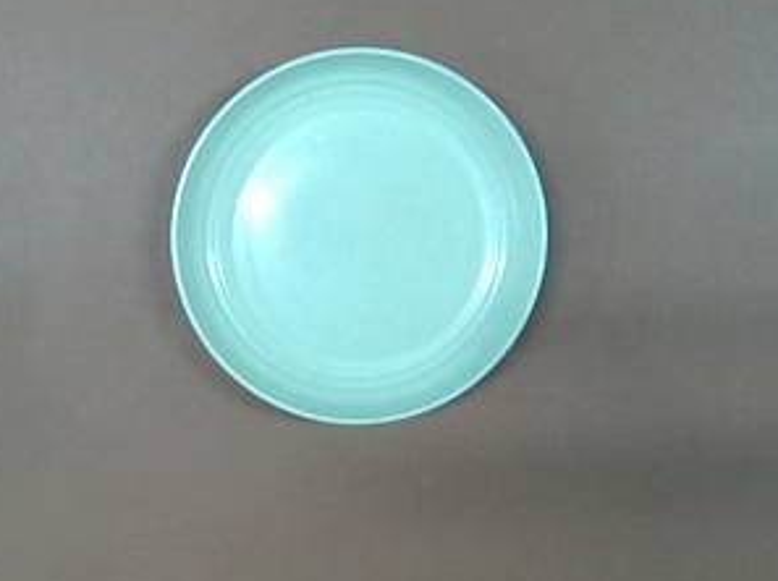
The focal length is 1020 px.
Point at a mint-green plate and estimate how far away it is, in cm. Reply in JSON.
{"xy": [360, 221], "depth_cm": 55.4}
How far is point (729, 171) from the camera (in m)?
0.551
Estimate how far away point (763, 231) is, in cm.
55.5
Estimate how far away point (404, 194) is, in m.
0.551
